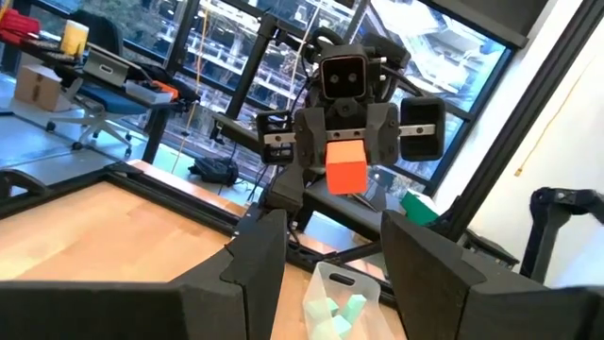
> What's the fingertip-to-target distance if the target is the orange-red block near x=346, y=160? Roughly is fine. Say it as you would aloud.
thirteen centimetres
